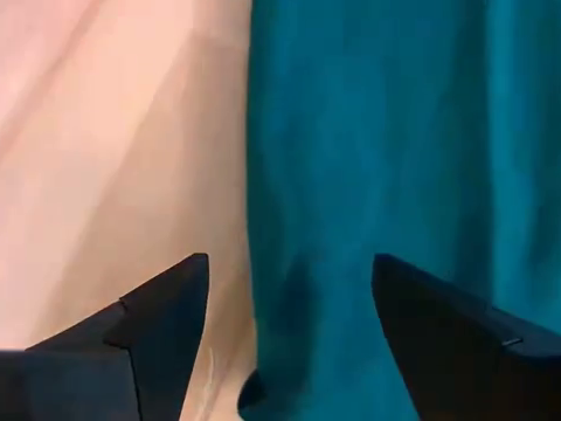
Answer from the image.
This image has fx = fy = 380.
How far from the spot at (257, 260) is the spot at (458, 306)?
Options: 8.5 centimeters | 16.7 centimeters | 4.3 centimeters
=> 8.5 centimeters
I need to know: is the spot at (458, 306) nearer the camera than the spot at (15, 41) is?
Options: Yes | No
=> Yes
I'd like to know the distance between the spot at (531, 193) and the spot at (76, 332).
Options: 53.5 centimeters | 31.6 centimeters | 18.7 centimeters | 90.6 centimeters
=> 18.7 centimeters
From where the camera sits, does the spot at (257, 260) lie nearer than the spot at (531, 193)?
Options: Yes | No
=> Yes
